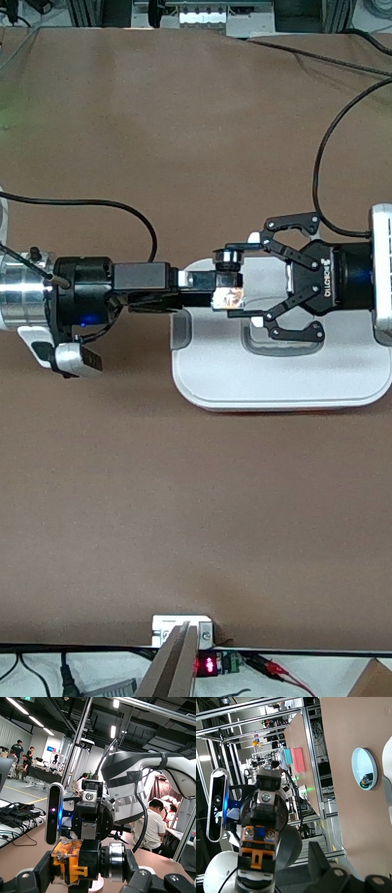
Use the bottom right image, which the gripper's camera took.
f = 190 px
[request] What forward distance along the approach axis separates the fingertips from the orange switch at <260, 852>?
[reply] 72 mm
